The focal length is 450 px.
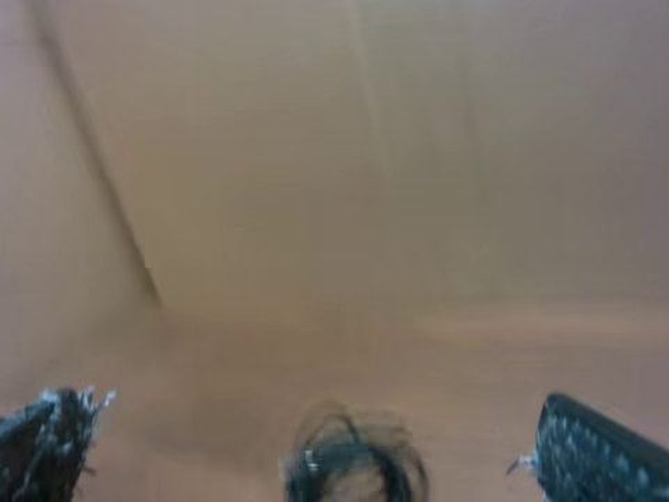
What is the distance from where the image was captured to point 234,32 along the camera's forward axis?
712 millimetres

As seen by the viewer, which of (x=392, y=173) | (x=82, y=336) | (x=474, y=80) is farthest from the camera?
(x=82, y=336)

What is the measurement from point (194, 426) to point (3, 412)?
46.3 cm

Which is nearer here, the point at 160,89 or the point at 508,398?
the point at 508,398

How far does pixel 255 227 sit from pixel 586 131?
0.560 meters

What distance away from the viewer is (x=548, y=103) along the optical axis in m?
0.553

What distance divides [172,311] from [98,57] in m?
0.557

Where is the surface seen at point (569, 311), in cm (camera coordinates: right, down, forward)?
(32.3, 8.4, 63.1)

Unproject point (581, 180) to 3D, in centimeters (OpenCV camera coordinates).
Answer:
(30.8, -8.8, 57.1)

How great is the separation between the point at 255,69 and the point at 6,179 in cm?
58.4

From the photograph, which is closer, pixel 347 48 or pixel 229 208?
pixel 347 48

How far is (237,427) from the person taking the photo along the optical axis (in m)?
0.597

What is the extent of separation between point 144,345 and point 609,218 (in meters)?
0.839

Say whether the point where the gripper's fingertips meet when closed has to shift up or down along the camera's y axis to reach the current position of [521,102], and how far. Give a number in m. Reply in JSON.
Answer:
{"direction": "up", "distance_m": 0.219}

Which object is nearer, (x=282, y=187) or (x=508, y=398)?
(x=508, y=398)

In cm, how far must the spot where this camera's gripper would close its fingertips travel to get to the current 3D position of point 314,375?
58.0

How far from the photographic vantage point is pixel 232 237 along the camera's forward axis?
90.6 centimetres

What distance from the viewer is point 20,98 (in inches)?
36.11

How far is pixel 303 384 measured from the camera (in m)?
0.644

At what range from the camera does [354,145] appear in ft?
2.285

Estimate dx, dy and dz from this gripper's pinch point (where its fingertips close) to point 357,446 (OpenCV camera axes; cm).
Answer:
(2.9, 18.6, 41.5)

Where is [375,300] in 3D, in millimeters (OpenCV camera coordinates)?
(72, 87, 801)

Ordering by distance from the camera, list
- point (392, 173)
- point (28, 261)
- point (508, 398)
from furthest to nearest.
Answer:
point (28, 261) → point (392, 173) → point (508, 398)

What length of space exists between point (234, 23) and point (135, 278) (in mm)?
694

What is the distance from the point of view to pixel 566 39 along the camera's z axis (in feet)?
1.696

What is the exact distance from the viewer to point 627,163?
1.775 feet

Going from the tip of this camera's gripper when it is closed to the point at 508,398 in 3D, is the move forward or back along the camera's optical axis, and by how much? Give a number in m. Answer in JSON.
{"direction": "forward", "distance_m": 0.422}
